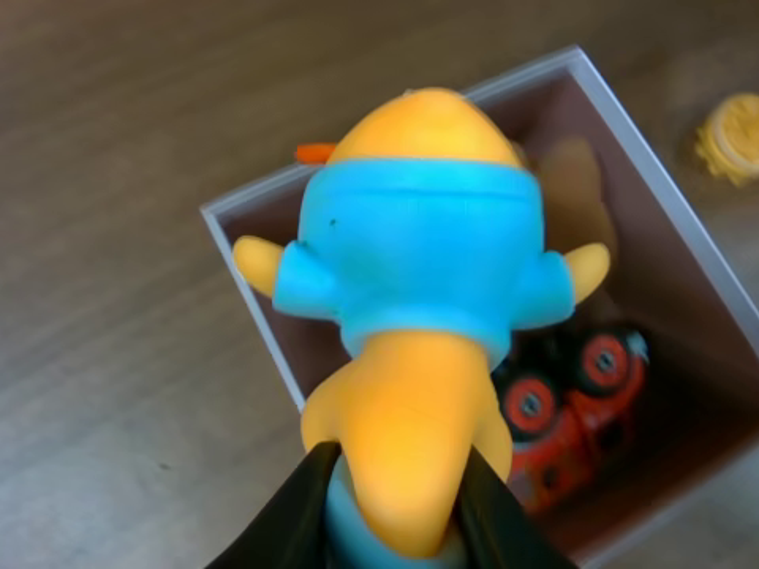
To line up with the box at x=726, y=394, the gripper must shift right.
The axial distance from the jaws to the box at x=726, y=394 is 136 millimeters.
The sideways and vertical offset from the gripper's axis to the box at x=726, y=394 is 165 millimeters to the right and 89 millimeters down.
